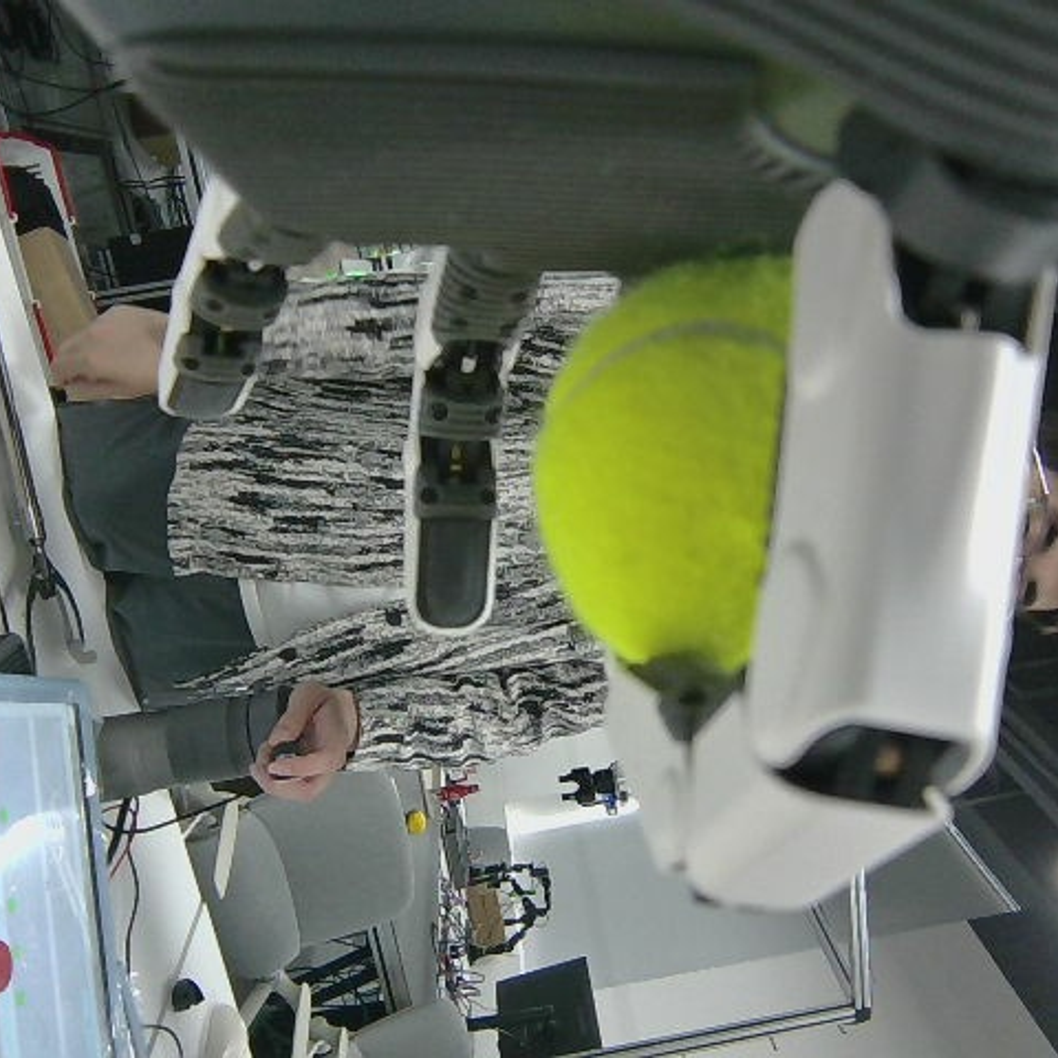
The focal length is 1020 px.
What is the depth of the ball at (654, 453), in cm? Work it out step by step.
Physical span ≈ 4.3 cm
Opposite edges: (633, 664), (674, 267)
Apparent span = √((674 - 633)² + (664 - 267)²) = 399 px
Depth = focal length · physical span / apparent span = 1020 · 4.3 / 399 = 11.0 cm
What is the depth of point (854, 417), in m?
0.073
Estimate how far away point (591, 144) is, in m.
0.086
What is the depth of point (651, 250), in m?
0.105
